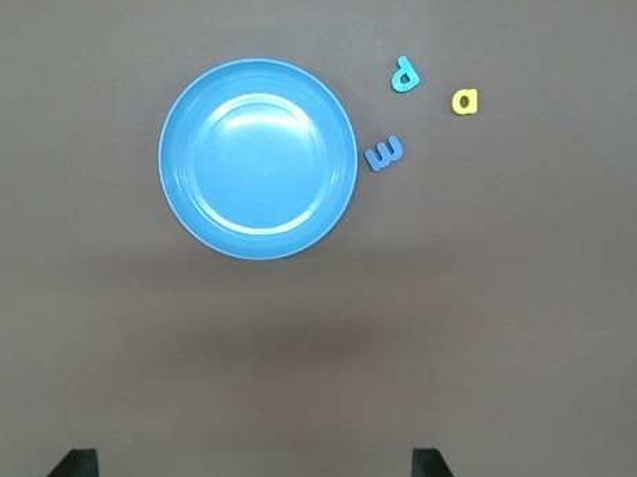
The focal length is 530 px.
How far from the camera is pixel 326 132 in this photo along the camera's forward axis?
543 mm

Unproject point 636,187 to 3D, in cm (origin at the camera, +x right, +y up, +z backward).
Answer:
(33.5, 5.4, -57.8)

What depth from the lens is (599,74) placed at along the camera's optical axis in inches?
21.88

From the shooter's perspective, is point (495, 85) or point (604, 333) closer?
point (495, 85)

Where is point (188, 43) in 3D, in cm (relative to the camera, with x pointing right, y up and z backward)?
(-13.0, 19.5, -53.0)

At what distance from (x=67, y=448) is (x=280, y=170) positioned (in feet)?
1.340

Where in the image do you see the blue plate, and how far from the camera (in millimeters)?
(259,158), 547 millimeters

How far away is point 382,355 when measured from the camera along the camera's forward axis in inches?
23.46

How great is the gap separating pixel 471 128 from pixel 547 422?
13.79 inches

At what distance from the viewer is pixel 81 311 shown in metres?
0.570

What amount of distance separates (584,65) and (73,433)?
26.96 inches

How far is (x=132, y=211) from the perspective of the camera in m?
0.554

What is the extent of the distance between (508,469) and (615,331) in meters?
0.202

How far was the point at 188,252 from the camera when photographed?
0.565m

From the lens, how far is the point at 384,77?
1.790ft

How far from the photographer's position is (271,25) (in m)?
0.531

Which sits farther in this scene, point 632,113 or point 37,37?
point 632,113

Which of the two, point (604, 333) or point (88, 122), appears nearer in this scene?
point (88, 122)
